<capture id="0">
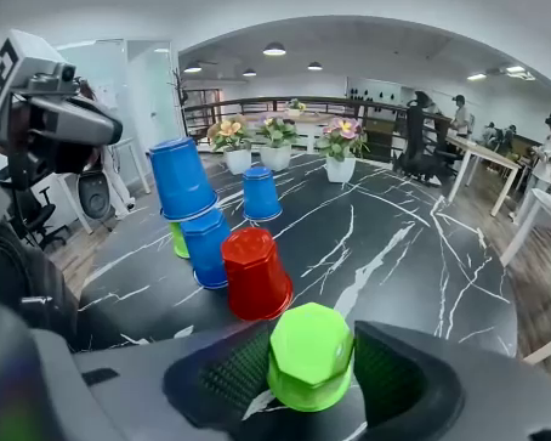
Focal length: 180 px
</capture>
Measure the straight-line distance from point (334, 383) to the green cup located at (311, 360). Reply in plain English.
About 2.5 cm apart.
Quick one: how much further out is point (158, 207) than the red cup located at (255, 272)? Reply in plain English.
by 26.1 cm
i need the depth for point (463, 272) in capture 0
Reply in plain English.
Maybe 17.7 cm.
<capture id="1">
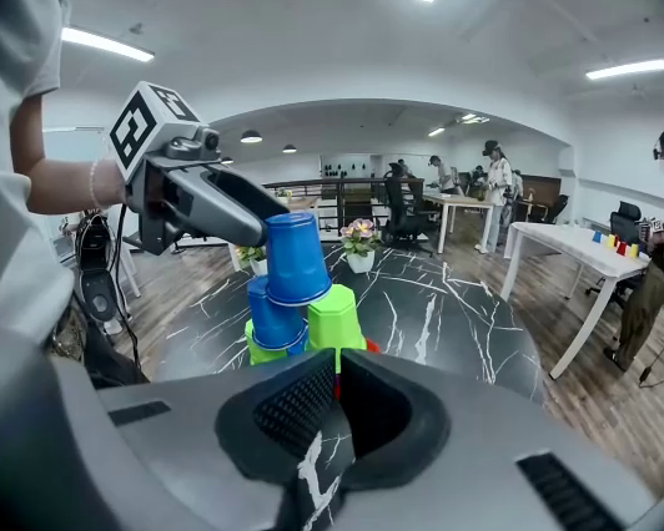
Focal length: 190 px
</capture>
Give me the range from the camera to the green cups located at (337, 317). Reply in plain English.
17.0 cm from the camera.
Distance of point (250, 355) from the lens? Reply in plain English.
Point (250, 355) sits about 30.7 cm away.
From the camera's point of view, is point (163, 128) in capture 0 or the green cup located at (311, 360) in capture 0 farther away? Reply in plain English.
point (163, 128) in capture 0
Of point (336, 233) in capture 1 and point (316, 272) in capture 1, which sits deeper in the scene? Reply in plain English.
Farther: point (336, 233) in capture 1
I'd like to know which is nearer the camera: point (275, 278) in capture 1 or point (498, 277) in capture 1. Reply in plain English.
Going with point (275, 278) in capture 1.
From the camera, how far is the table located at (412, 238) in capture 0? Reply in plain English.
Depth: 25.0 cm.
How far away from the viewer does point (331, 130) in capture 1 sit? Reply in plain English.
Estimated at 355.6 cm.
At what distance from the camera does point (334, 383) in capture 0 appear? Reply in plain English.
Somewhere near 8.7 cm.
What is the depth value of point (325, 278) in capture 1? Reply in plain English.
Approximately 18.8 cm.
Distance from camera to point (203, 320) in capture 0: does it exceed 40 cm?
No
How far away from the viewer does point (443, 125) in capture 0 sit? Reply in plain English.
159.6 cm, roughly.
